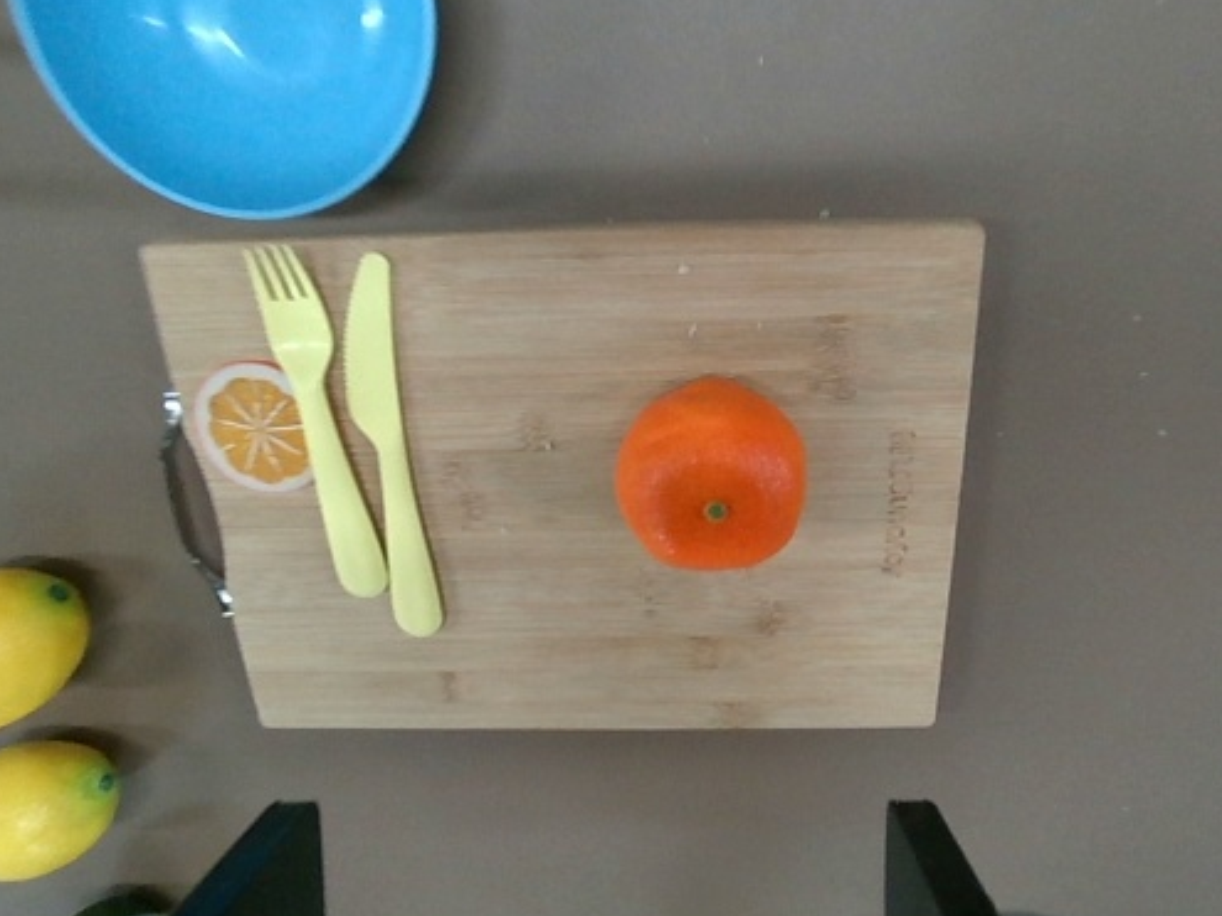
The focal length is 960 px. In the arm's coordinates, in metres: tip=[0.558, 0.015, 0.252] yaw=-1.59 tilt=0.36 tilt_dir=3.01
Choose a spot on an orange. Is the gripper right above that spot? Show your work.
Orange: pixel (712, 462)
Where the gripper would land: (664, 352)
Offset right in the image ≈ 0.018 m
Offset up in the image ≈ -0.022 m
Image right, in the arm's axes = (cos(yaw), sin(yaw)) = (cos(-1.59), sin(-1.59)) = (-0.019, -1.000)
Image up, in the arm's axes = (-sin(yaw), cos(yaw)) = (1.000, -0.019)
Move = offset right * image right + offset up * image up = 0.018 * (-0.019, -1.000) + (-0.022) * (1.000, -0.019) = (-0.022, -0.018) m
Target = tip + move = (0.558, 0.015) + (-0.022, -0.018) = (0.536, -0.003) m
Length of the move = sqrt((-0.022)^2 + (-0.018)^2) = 0.028 m
Lined up (within 0.02 m)? 0.028 >= 0.02, so no
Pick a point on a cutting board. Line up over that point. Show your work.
Cutting board: pixel (536, 337)
Where the gripper would land: (664, 352)
Offset right in the image ≈ -0.051 m
Offset up in the image ≈ 0.007 m
Image right, in the arm's axes = (cos(yaw), sin(yaw)) = (cos(-1.59), sin(-1.59)) = (-0.019, -1.000)
Image up, in the arm's axes = (-sin(yaw), cos(yaw)) = (1.000, -0.019)
Move = offset right * image right + offset up * image up = -0.051 * (-0.019, -1.000) + 0.007 * (1.000, -0.019) = (0.008, 0.051) m
Target = tip + move = (0.558, 0.015) + (0.008, 0.051) = (0.566, 0.066) m
Length of the move = sqrt(0.008^2 + 0.051^2) = 0.052 m
Lined up before the move (within 0.02 m)? 0.052 >= 0.02, so no
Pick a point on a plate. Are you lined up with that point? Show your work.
Plate: pixel (223, 16)
Where the gripper would land: (664, 352)
Offset right in the image ≈ -0.154 m
Offset up in the image ≈ 0.127 m
Image right, in the arm's axes = (cos(yaw), sin(yaw)) = (cos(-1.59), sin(-1.59)) = (-0.019, -1.000)
Image up, in the arm's axes = (-sin(yaw), cos(yaw)) = (1.000, -0.019)
Move = offset right * image right + offset up * image up = -0.154 * (-0.019, -1.000) + 0.127 * (1.000, -0.019) = (0.130, 0.152) m
Target = tip + move = (0.558, 0.015) + (0.130, 0.152) = (0.688, 0.167) m
Length of the move = sqrt(0.130^2 + 0.152^2) = 0.200 m
Lined up (within 0.02 m)? 0.200 >= 0.02, so no
